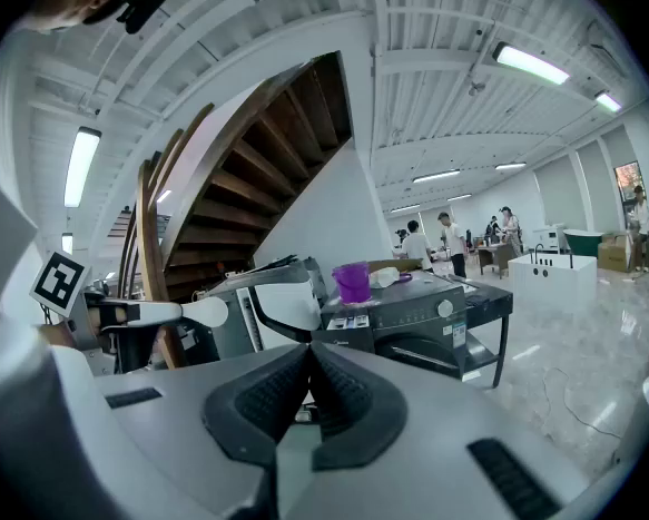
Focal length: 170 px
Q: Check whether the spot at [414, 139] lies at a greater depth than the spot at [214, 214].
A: Yes
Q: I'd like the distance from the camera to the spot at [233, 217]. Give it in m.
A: About 1.49m
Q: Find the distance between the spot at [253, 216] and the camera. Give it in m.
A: About 1.83m
